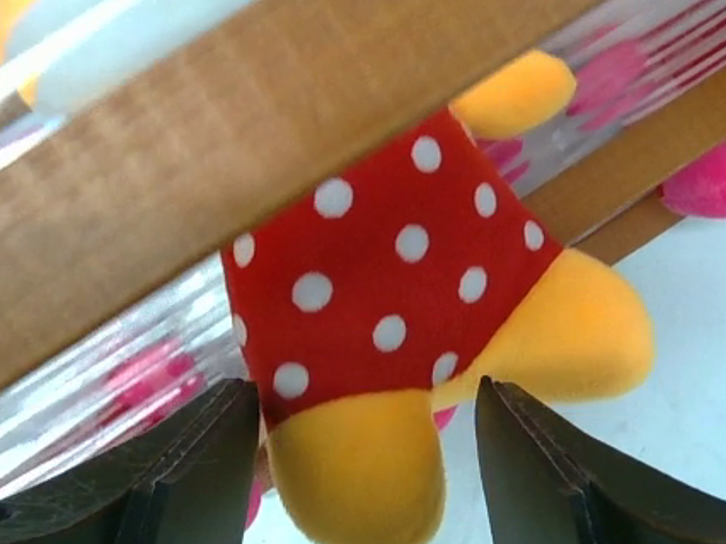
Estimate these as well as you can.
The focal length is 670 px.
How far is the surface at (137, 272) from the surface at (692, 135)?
19.4 centimeters

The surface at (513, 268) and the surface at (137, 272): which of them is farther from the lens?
The surface at (513, 268)

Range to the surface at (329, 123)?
7.3 centimeters

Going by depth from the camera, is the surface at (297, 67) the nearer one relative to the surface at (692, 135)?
Yes

